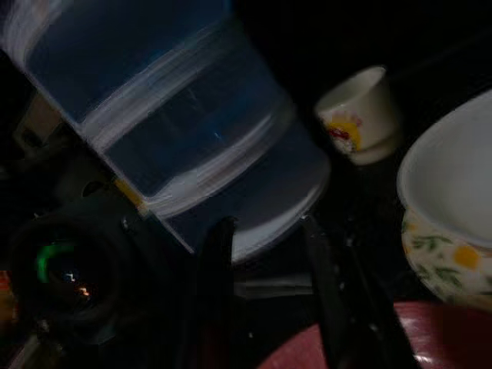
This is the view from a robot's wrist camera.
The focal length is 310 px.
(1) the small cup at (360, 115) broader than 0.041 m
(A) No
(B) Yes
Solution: B
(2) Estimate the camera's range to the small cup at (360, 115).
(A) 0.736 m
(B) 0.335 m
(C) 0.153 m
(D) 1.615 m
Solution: B
